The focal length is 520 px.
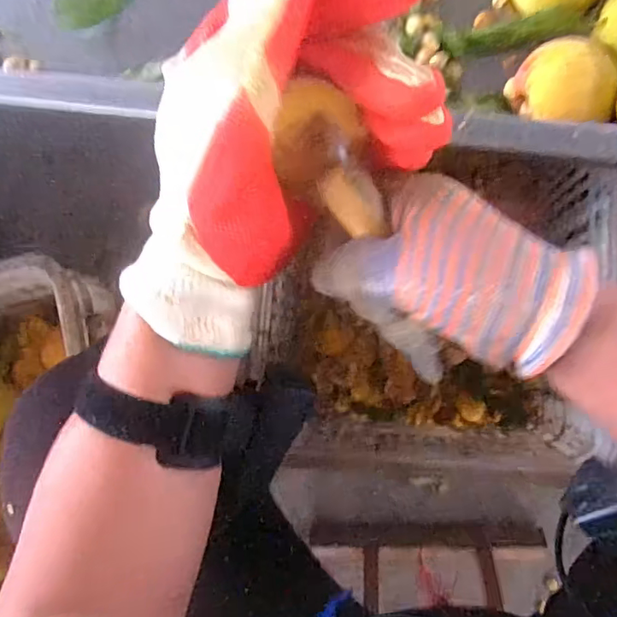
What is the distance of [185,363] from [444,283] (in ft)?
0.415

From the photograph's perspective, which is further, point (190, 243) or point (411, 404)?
point (411, 404)

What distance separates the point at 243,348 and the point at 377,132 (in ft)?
0.407

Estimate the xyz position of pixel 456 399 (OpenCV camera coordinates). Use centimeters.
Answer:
(19.4, 11.9, 66.7)

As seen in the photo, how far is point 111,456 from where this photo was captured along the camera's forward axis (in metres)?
0.242

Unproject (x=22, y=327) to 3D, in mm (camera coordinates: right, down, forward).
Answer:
(-366, 25, 691)

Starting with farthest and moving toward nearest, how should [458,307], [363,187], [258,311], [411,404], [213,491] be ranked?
[411,404] → [258,311] → [213,491] → [363,187] → [458,307]

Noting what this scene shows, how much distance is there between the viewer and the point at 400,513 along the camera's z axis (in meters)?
0.714

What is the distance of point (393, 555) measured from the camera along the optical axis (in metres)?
0.694

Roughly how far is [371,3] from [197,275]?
0.131m

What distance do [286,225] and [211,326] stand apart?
0.194 feet

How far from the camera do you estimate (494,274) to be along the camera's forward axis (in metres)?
0.210

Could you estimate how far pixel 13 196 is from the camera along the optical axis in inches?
36.11

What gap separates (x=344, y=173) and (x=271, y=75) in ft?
0.183

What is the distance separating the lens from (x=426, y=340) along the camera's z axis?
0.239 metres

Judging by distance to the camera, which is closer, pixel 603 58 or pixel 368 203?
pixel 368 203

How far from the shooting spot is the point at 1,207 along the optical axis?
909 millimetres

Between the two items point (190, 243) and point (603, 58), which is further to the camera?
point (603, 58)

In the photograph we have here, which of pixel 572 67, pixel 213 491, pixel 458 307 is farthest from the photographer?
pixel 572 67

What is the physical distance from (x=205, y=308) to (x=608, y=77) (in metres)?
0.291

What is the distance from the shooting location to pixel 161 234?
238mm

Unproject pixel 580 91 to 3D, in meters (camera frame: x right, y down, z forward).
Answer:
(0.172, -0.136, 0.318)

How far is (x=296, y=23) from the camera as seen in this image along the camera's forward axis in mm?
192
